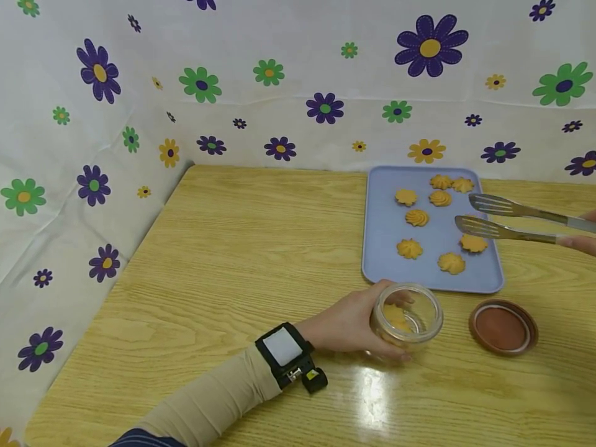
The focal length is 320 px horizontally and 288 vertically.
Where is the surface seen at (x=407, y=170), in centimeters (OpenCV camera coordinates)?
(23.2, -12.5, 65.7)

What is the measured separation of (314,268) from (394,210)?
20.0 cm

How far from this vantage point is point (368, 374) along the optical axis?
430 millimetres

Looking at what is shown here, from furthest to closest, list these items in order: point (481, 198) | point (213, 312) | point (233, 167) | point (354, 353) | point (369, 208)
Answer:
point (233, 167), point (369, 208), point (213, 312), point (354, 353), point (481, 198)

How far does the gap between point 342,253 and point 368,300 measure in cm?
15.0

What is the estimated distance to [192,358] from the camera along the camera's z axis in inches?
18.72

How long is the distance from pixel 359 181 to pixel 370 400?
1.423 ft

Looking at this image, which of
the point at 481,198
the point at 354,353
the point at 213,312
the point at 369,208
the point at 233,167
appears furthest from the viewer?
the point at 233,167

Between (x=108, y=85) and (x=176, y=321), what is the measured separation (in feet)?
1.45

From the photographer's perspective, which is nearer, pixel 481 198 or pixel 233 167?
pixel 481 198

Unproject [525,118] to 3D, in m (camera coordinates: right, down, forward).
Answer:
(0.383, -0.196, 0.514)

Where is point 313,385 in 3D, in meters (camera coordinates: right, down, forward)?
(0.020, 0.237, 0.419)

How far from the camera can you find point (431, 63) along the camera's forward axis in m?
0.48

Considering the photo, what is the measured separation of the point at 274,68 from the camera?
21.11 inches

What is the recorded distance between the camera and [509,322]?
1.443 feet

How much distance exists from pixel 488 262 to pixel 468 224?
16.2 cm

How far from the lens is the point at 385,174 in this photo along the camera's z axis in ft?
2.14

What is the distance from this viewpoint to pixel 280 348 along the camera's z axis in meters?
0.38

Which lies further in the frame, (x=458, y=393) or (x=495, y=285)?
(x=495, y=285)

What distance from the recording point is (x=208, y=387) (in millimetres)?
345

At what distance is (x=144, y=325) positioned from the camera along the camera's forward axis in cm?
51.9

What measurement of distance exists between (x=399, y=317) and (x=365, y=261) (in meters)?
0.12

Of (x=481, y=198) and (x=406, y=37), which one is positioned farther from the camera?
(x=406, y=37)
